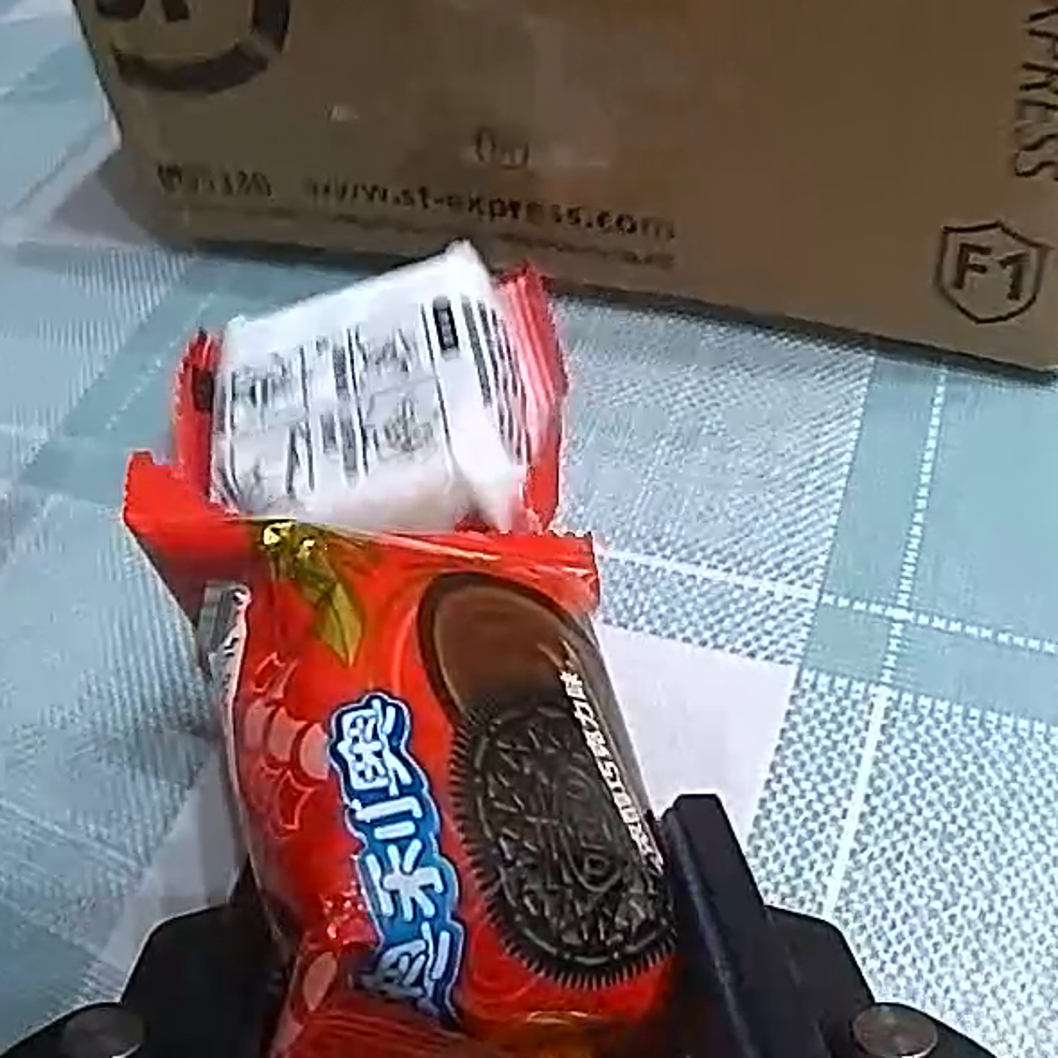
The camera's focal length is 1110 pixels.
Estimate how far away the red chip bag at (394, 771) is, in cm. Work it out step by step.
Real size ≈ 3.9 cm
Edges: (236, 803), (622, 726)
Size in pixels = √((622 − 236)² + (803 − 726)²) = 394 px
Distance from the camera = focal length × real size / size in pixels = 1110 × 3.9 / 394 = 11.0 cm
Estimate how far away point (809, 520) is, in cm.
17.2
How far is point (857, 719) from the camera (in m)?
0.149
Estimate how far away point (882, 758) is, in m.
0.145
